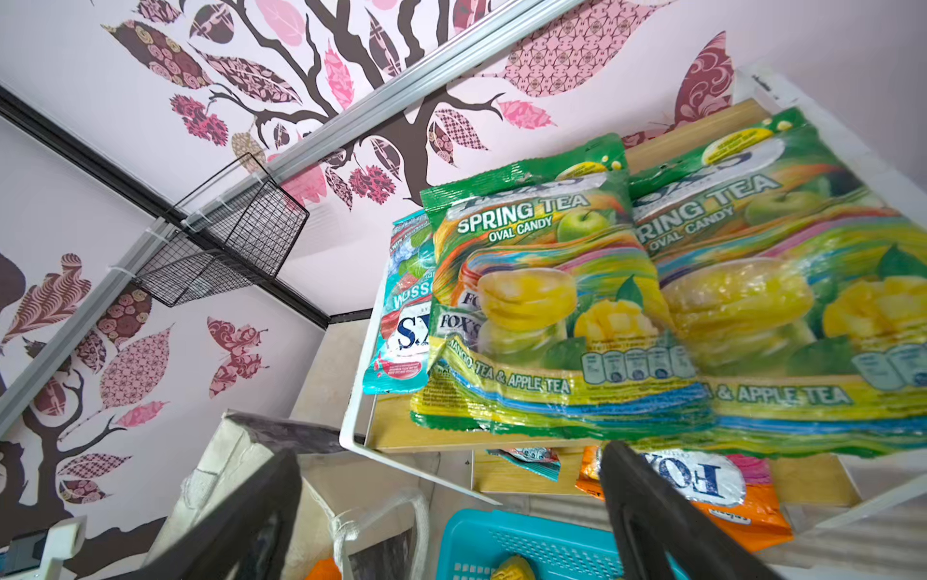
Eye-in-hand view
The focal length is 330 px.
To reach the snack packets located at (547,301), the hand has to go right.
According to the wrist camera, the snack packets located at (547,301) sits relative to the claw's center line at 0.6 cm up.
